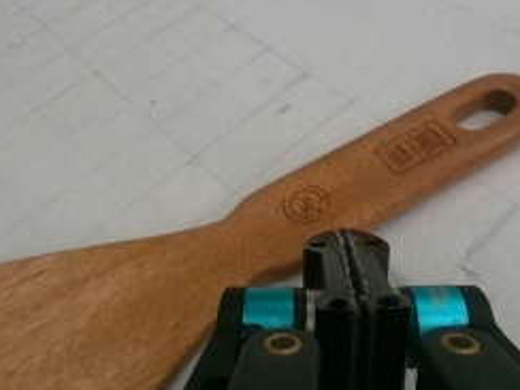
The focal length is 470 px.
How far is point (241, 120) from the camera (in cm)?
14.4
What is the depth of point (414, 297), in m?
0.074
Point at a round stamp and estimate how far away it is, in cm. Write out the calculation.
Pixel: (305, 201)
Edges: (284, 204), (329, 204)
Size in pixels = 329 - 284 = 45 px
True size ≈ 1.0 cm
Depth = focal length · true size / size in pixels = 470 · 1.0 / 45 = 10.4 cm
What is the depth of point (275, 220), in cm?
10.5
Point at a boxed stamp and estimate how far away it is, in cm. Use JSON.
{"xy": [416, 143], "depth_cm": 11.6}
